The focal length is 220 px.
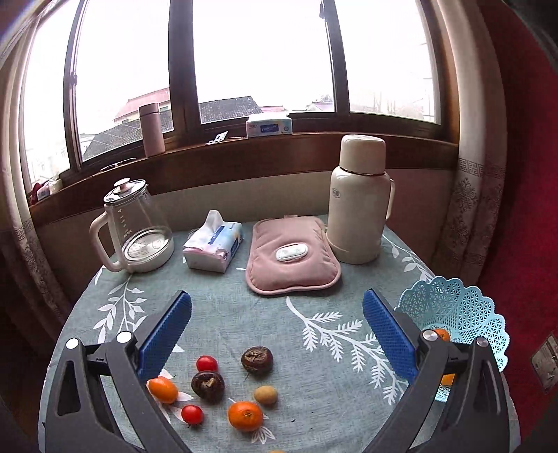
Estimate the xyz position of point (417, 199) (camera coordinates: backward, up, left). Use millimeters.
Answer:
(-698, 120, -543)

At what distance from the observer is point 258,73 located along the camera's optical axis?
1.896ft

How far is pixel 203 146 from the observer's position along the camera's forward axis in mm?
533

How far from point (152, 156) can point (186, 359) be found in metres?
0.54

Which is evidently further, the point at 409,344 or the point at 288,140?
the point at 288,140

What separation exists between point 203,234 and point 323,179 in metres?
0.38

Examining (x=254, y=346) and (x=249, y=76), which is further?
(x=249, y=76)

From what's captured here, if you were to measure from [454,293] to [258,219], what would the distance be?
545mm

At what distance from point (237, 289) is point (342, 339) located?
199 millimetres

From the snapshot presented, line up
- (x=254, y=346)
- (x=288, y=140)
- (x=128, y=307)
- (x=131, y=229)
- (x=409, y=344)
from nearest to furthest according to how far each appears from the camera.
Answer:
1. (x=409, y=344)
2. (x=254, y=346)
3. (x=128, y=307)
4. (x=131, y=229)
5. (x=288, y=140)

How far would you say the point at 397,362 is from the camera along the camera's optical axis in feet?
0.22

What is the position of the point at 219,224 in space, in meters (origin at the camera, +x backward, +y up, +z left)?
(-0.475, 0.012, 0.131)

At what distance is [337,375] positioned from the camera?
0.729ft

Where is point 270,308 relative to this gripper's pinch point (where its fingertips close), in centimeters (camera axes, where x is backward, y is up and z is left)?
(-20.0, -9.2, 1.0)

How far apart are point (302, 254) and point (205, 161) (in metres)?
0.38

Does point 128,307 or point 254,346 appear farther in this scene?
point 128,307

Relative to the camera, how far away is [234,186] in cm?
59.6

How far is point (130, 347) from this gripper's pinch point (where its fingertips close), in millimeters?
92

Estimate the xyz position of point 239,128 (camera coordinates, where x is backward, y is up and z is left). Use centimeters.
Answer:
(-60.5, 31.6, 11.7)

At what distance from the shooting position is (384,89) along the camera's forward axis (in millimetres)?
613

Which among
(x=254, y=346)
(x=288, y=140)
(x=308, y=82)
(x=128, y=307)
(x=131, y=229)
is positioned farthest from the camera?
(x=308, y=82)

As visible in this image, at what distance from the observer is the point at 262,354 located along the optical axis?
24.4cm

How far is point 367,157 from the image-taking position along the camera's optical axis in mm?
333

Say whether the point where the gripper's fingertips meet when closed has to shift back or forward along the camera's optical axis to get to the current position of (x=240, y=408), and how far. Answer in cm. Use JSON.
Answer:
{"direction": "forward", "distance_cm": 4.0}

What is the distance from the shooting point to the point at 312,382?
0.22 metres

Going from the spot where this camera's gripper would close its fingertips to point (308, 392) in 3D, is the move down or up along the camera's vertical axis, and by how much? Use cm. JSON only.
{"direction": "down", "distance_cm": 16.6}

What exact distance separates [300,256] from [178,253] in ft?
0.98
